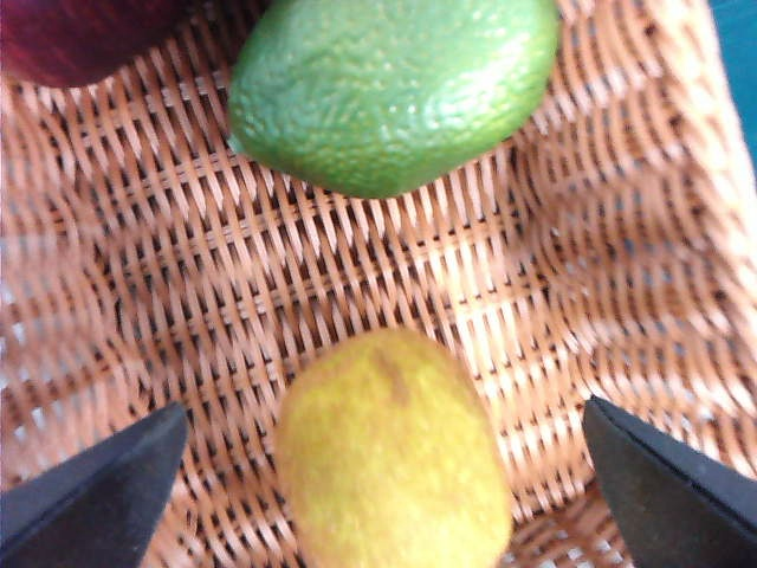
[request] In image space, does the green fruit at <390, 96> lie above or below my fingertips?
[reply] above
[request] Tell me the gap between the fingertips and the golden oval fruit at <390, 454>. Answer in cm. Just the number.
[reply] 1.1
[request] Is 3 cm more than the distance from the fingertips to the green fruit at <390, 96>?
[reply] no
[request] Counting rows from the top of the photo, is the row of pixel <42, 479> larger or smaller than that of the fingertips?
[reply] larger
